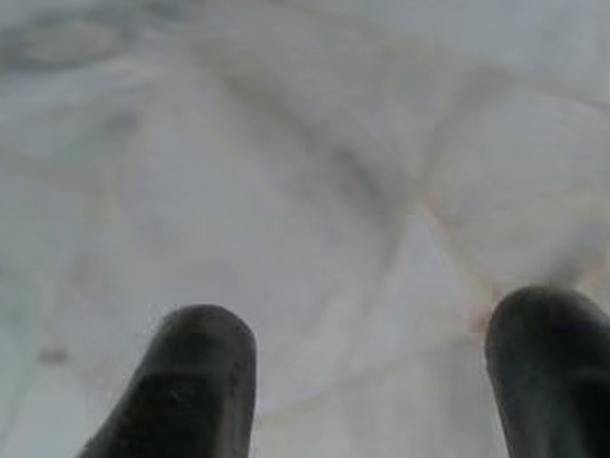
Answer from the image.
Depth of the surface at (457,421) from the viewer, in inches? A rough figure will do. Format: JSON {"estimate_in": 25}
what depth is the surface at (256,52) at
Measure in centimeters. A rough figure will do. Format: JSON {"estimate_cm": 84}
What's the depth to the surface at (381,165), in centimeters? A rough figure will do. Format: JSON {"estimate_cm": 72}
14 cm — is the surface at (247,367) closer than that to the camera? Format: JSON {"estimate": true}
